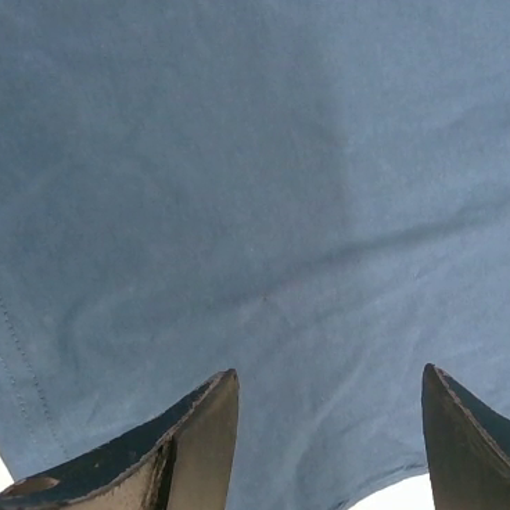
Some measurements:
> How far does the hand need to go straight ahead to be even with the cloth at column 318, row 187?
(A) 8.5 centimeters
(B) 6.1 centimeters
A
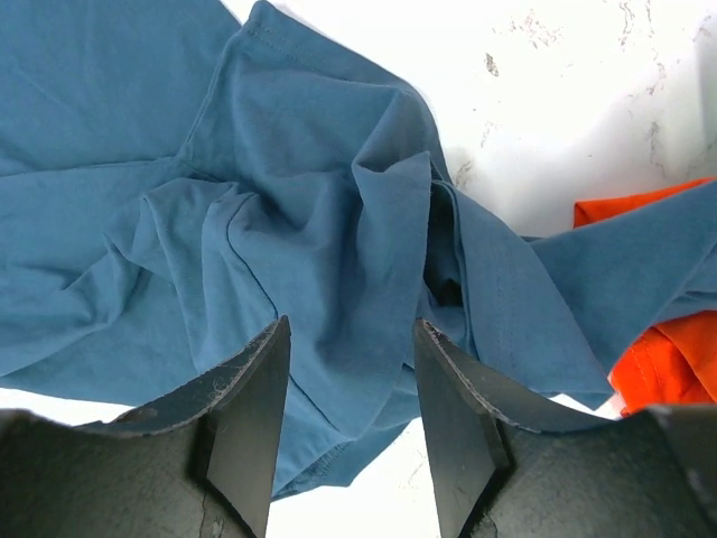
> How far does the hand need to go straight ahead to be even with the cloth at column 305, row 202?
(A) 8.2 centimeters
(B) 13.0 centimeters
A
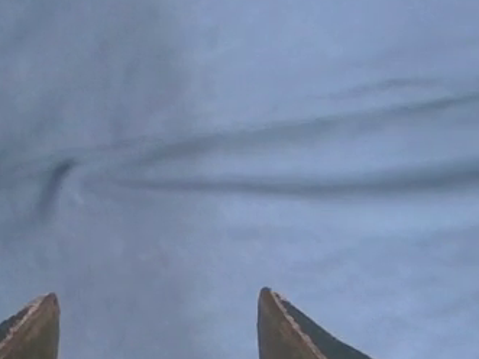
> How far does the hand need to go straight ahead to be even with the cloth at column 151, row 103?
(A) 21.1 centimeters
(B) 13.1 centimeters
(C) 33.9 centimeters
B
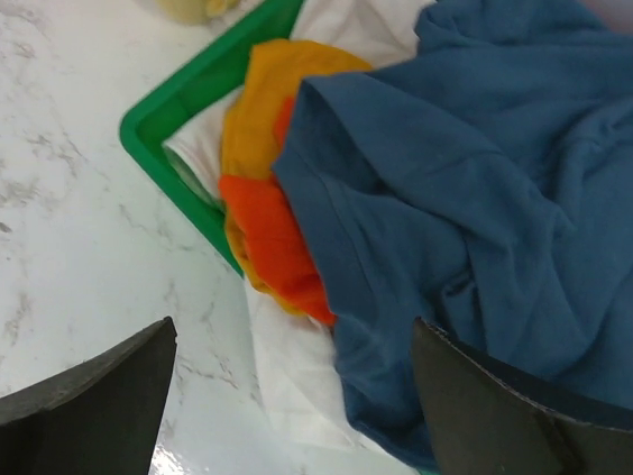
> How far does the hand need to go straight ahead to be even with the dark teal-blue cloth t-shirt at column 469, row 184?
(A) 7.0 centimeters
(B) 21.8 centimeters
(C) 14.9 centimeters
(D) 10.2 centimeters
A
